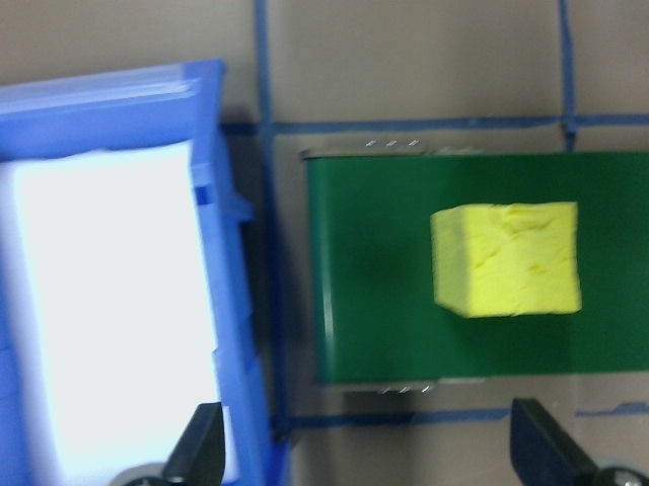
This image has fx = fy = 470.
Which is the more distant of the surface at (632, 412) and the surface at (452, 282)? Tell me briefly. -> The surface at (632, 412) is more distant.
Which is the more distant of the surface at (526, 408) and the surface at (184, 38)? Tell me briefly. -> The surface at (184, 38) is more distant.
Quick one: depth of the surface at (241, 238)? Give it in cm. Tell me briefly. -> 37.2 cm from the camera.
Camera distance of the surface at (123, 435)? Give it in cm. Tell me briefly. -> The surface at (123, 435) sits about 33.7 cm away.
